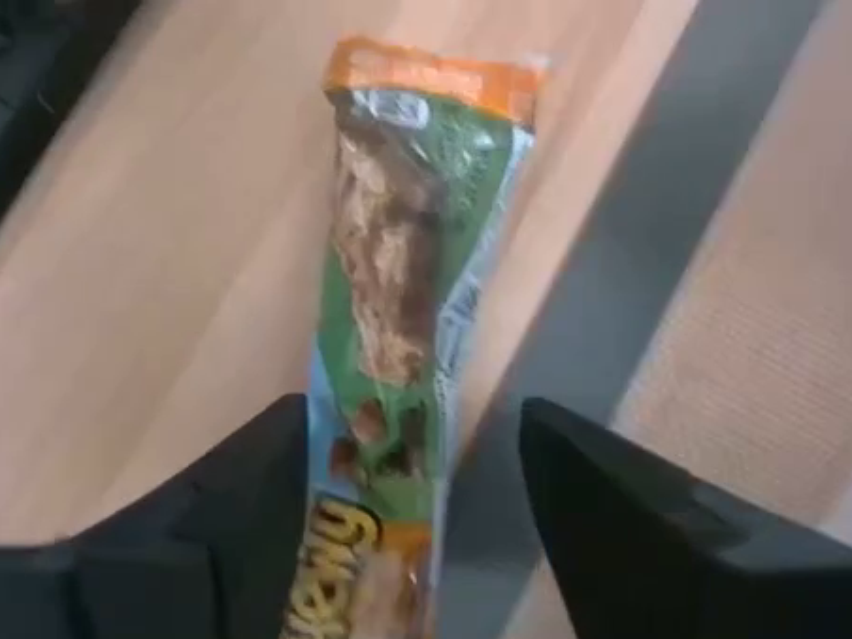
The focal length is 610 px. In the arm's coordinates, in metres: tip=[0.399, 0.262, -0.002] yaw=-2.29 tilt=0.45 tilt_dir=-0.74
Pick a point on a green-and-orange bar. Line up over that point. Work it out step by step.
Green-and-orange bar: pixel (400, 323)
Going straight down, the gripper lands at: (412, 437)
Error right in the picture ≈ -0.004 m
Error up in the picture ≈ 0.019 m
Picture right, in the arm's axes = (cos(yaw), sin(yaw)) = (cos(-2.29), sin(-2.29)) = (-0.659, -0.752)
Picture up, in the arm's axes = (-sin(yaw), cos(yaw)) = (0.752, -0.659)
Move = error right * picture right + error up * picture up = -0.004 * (-0.659, -0.752) + 0.019 * (0.752, -0.659) = (0.017, -0.010) m
New position = tip + move = (0.399, 0.262) + (0.017, -0.010) = (0.416, 0.252) m
Length of the move = sqrt(0.017^2 + (-0.010)^2) = 0.01972 m
Already lined up (within 0.02 m)? 0.01972 < 0.02, so yes
